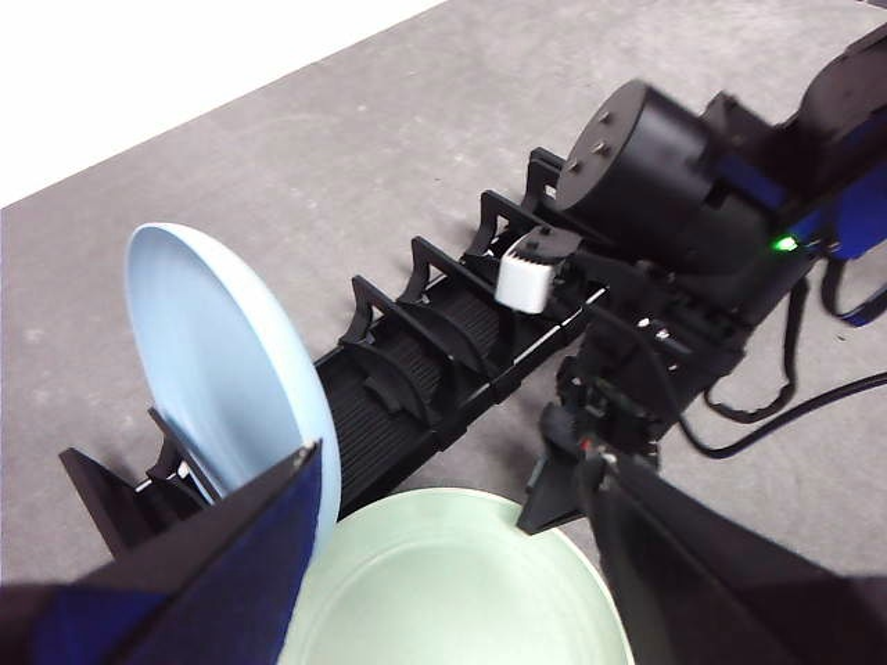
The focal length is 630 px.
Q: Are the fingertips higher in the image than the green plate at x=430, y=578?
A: yes
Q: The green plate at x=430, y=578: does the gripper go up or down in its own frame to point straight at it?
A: down
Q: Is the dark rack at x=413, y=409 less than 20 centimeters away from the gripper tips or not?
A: no
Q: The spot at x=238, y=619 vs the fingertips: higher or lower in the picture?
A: lower
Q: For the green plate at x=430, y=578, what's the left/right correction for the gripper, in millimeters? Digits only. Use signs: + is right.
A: -14
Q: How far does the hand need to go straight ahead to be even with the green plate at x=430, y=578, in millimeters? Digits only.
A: 191
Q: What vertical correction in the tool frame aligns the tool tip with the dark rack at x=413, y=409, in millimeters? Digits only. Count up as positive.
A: -130
